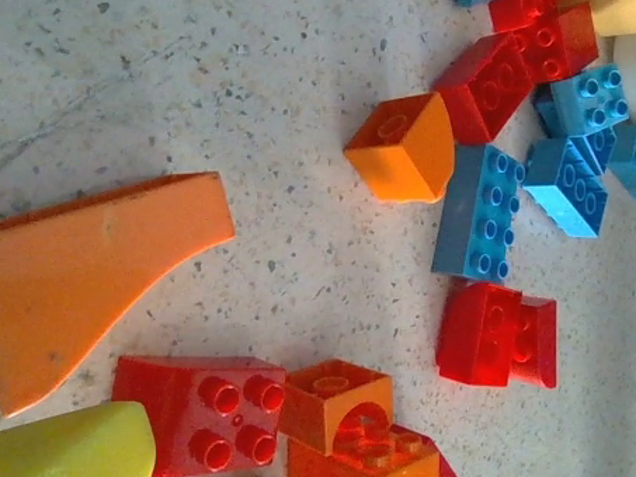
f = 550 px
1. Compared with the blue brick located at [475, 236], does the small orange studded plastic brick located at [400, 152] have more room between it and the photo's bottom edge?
yes
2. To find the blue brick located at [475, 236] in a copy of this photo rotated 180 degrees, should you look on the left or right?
left
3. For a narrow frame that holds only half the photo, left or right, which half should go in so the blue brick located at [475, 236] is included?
right
